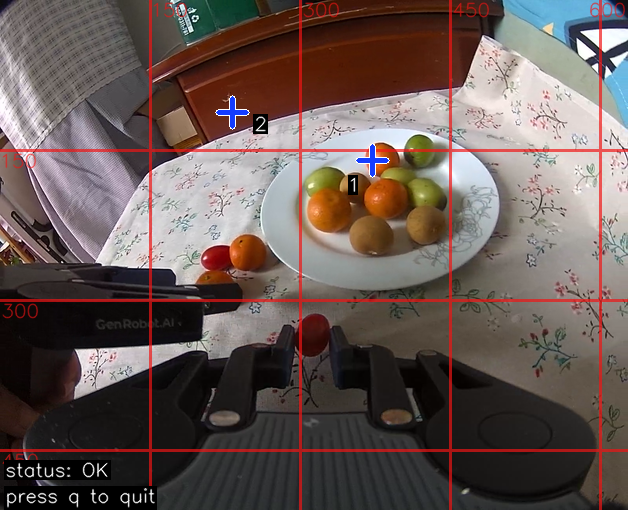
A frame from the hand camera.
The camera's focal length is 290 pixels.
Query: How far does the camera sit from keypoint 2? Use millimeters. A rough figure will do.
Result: 376 mm
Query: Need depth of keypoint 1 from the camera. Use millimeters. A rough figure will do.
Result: 242 mm
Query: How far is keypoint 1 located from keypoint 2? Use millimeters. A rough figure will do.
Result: 252 mm
